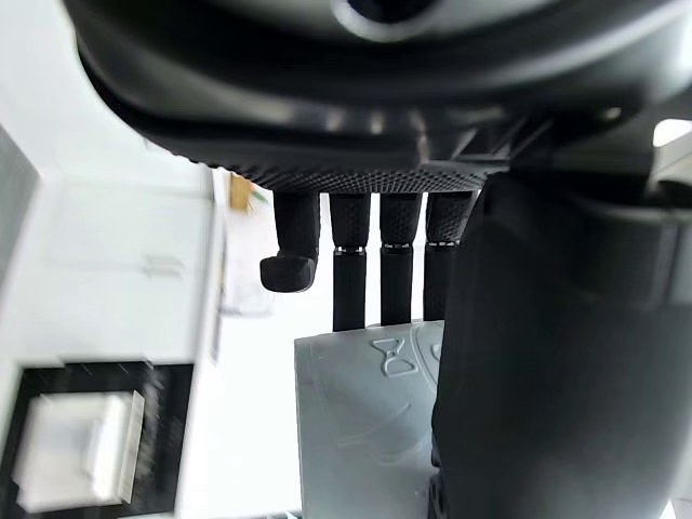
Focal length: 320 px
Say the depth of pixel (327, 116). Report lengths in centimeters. Estimated at 4.8 cm.
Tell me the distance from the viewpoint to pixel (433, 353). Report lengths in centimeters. It's about 10.4 cm away.
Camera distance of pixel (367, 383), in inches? Looks like 3.9 in.
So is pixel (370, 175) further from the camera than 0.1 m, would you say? no
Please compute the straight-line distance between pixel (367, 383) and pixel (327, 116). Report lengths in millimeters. 77 mm
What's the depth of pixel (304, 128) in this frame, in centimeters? 5.0 cm, roughly.
